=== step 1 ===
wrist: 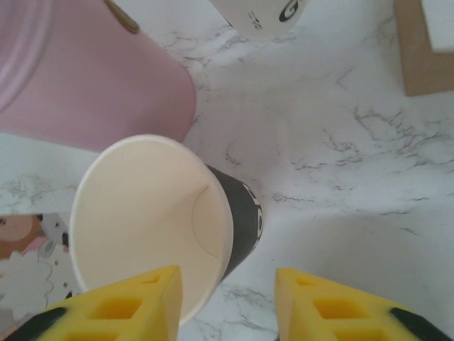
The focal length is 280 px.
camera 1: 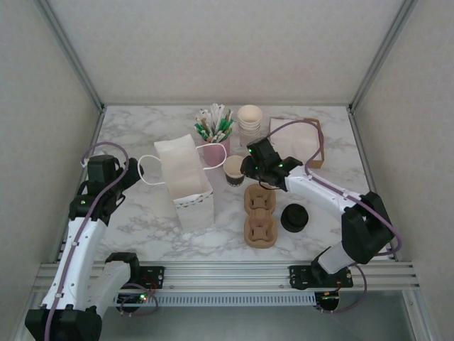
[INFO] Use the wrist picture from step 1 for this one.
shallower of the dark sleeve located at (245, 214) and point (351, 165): The dark sleeve located at (245, 214)
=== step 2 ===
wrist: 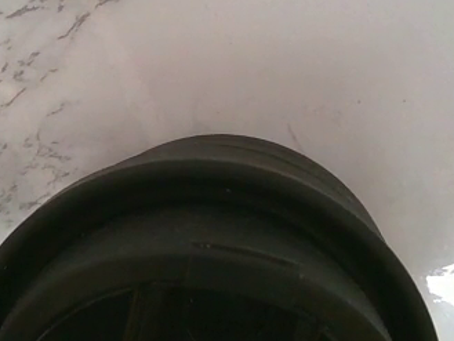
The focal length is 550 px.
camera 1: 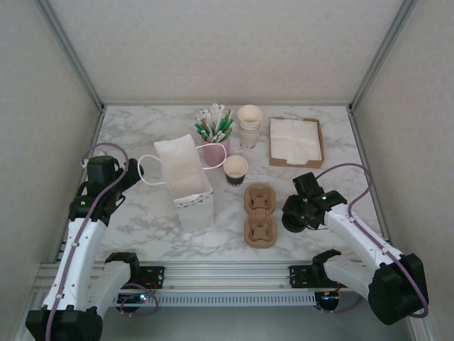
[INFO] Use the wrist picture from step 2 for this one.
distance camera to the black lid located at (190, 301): 8.0 cm
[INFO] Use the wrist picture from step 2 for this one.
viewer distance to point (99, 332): 8.0 cm
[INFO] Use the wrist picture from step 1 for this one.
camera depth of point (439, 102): 17.9 cm
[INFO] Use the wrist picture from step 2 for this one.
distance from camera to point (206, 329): 8.0 cm
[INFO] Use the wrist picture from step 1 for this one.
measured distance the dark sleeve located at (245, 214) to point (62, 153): 25.2 cm
